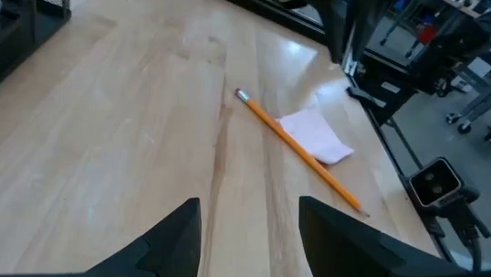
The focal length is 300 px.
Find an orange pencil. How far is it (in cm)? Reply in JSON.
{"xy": [239, 92], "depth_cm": 33.2}
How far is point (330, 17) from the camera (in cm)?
29.0
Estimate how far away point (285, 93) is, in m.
0.383
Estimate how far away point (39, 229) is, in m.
0.156
